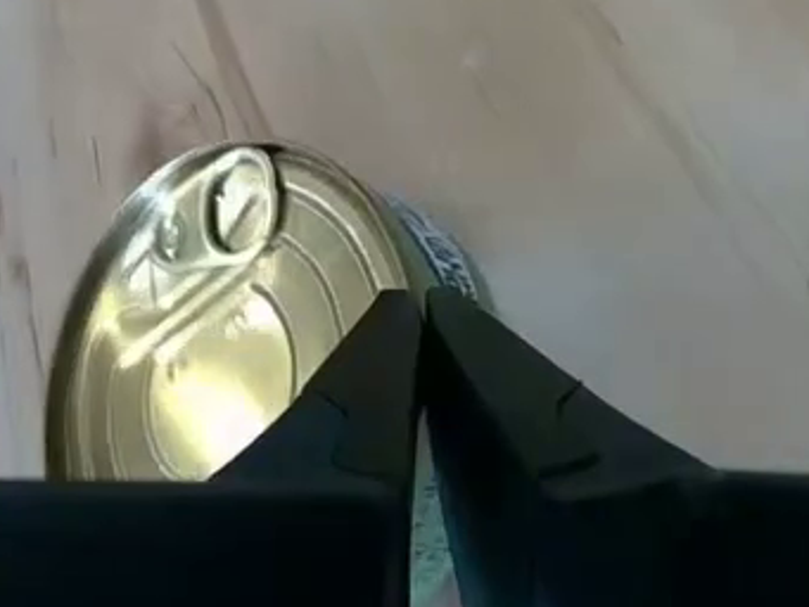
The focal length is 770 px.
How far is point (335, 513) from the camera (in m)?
0.04
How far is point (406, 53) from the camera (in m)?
0.20
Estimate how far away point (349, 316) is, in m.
0.12
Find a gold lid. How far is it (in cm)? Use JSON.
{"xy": [245, 259], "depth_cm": 13.3}
